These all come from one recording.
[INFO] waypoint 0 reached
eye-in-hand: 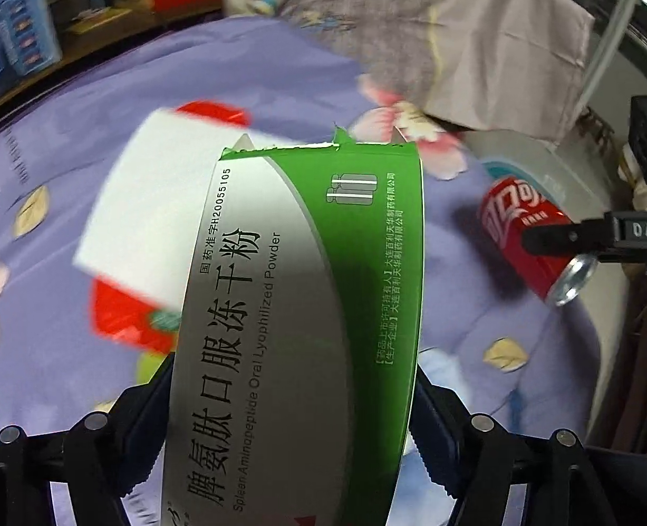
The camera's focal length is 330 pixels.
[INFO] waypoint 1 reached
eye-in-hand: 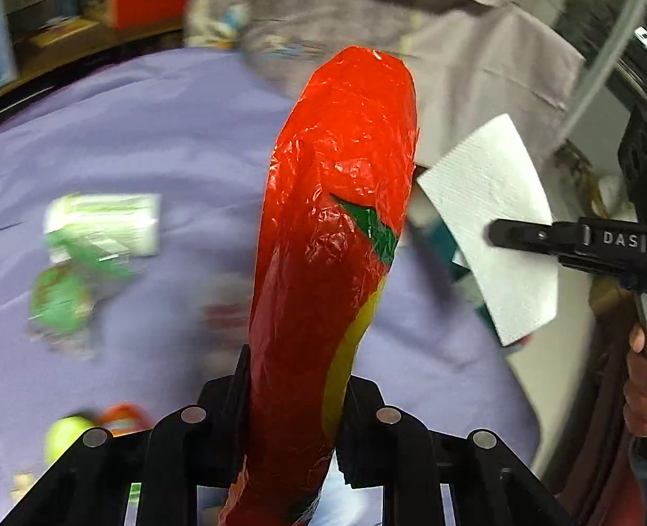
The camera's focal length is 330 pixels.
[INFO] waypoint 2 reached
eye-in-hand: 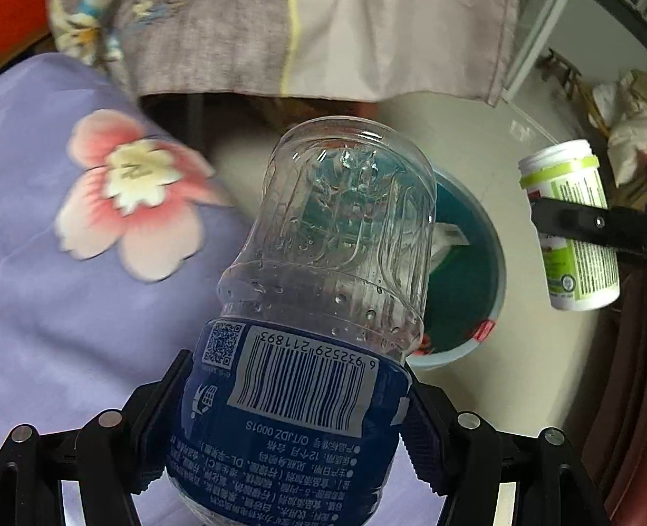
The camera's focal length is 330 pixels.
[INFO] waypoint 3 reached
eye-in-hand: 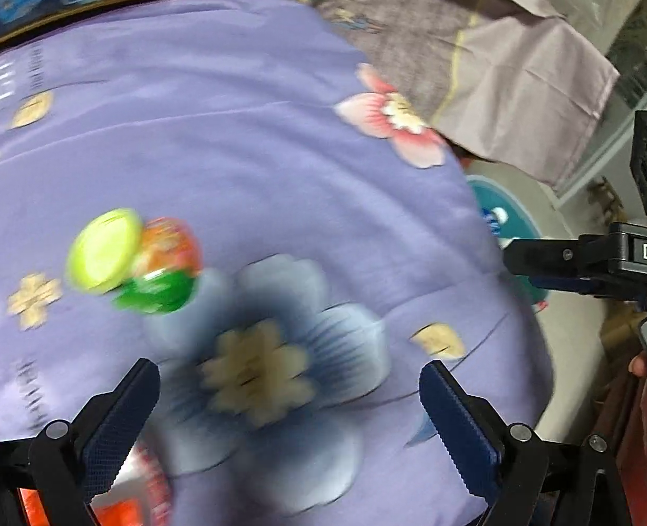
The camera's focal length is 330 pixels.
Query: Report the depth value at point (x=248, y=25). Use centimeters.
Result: 35.3 cm
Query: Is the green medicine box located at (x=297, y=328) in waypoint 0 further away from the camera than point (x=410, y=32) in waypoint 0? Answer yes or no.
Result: no
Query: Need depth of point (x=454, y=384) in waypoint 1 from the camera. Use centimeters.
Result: 24.8 cm
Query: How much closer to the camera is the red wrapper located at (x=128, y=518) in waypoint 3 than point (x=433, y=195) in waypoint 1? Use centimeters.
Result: 10.9 cm
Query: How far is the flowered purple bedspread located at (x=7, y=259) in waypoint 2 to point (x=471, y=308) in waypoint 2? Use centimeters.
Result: 45.3 cm
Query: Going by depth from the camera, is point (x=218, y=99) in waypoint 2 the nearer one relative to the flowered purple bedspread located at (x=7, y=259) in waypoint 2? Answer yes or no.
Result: no
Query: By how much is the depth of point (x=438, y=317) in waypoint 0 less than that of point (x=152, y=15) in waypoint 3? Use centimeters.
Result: 6.7 cm
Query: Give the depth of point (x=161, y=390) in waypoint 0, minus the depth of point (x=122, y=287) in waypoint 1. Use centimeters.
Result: -14.0 cm
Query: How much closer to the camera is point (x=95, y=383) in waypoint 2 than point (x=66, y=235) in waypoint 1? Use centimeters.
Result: 3.4 cm
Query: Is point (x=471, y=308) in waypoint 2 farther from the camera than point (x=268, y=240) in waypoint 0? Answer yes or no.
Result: yes
